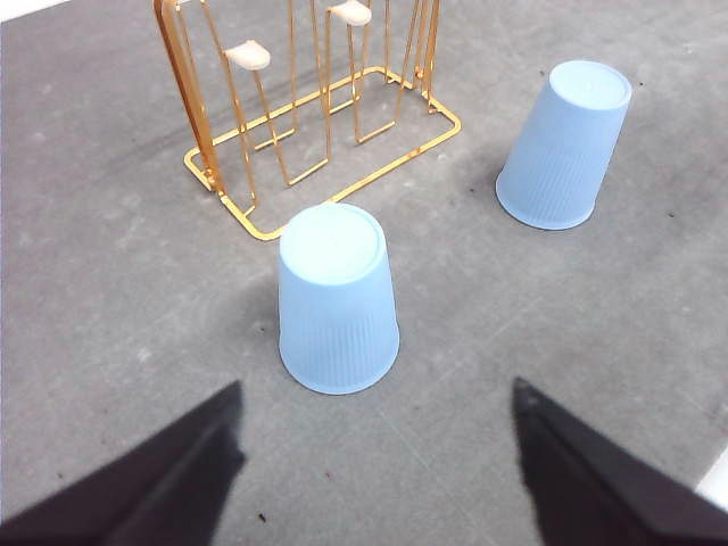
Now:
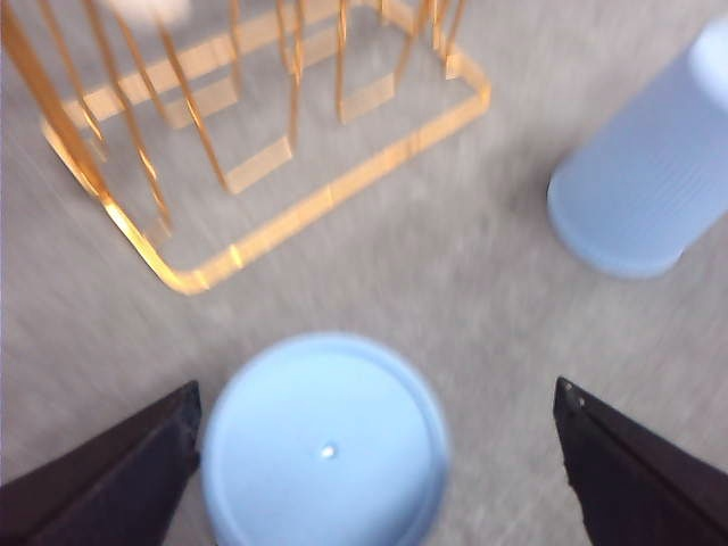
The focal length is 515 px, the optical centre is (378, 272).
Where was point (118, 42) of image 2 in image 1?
[224, 108]
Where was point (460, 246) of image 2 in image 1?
[435, 214]
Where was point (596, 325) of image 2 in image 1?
[524, 258]
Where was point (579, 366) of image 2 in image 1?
[510, 281]
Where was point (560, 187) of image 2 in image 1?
[502, 176]
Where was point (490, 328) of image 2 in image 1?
[453, 260]
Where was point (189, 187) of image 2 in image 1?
[267, 186]
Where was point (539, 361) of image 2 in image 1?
[484, 277]
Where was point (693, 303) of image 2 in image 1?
[594, 245]
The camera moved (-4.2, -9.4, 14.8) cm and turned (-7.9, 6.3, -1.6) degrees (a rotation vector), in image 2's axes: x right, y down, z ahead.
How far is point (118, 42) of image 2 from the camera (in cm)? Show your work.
Same point in image 1: (224, 108)
Lens distortion: small
With the camera's turn undone = (224, 108) rotated by (7.9, -6.3, 1.6) degrees = (155, 11)
Disparity in x = 155 - 118 = 37 px
Pixels from centre = 155 - 378 = -223 px
Depth = (focal length * move right - pixels from centre * move ahead) / disparity = (515 * (-4.2) - (-223) * 14.8) / 37 = (-2163 - (-3300.4)) / 37 = 1137.4 / 37 = 30.7 cm
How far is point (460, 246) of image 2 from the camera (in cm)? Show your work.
Same point in image 1: (435, 214)
Lens distortion: small
With the camera's turn undone = (435, 214) rotated by (7.9, -6.3, 1.6) degrees = (381, 142)
Disparity in y = 142 - 246 = -104 px
Pixels from centre = 142 - 272 = -130 px
Depth = (focal length * move down - pixels from centre * move ahead) / disparity = (515 * (-9.4) - (-130) * 14.8) / (-104) = (-4841 - (-1924)) / (-104) = -2917 / (-104) = 28.0 cm
